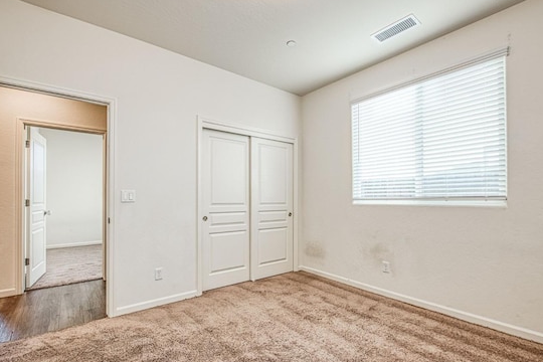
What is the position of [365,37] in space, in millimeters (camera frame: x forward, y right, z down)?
(2854, 952, -1441)

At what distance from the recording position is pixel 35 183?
13.1ft

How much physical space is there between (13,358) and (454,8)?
14.4ft

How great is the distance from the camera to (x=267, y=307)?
9.62 ft

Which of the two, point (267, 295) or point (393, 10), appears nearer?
point (393, 10)

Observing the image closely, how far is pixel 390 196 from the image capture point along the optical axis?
3.27m

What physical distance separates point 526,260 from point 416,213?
96 centimetres

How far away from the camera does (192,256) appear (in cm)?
328

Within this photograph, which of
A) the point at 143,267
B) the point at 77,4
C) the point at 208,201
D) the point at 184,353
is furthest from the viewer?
the point at 208,201

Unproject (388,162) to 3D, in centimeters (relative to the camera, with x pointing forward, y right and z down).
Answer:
(332, 140, -22)

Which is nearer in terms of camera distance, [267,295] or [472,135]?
[472,135]

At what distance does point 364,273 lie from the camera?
11.3ft

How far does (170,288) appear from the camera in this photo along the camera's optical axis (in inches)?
122

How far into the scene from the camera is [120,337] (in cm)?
233

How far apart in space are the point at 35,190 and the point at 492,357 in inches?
211

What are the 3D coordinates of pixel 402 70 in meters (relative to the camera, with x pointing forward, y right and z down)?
(3.15, 1.48, -1.23)

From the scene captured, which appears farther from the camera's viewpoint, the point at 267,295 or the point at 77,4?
the point at 267,295

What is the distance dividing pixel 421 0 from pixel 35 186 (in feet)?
16.4

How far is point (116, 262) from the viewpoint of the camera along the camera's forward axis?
2.78 m

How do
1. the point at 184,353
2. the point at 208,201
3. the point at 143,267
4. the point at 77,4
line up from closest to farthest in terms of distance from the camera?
1. the point at 184,353
2. the point at 77,4
3. the point at 143,267
4. the point at 208,201

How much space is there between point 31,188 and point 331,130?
4.06 metres

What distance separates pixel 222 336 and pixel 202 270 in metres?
1.17

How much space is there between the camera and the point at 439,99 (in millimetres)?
2845
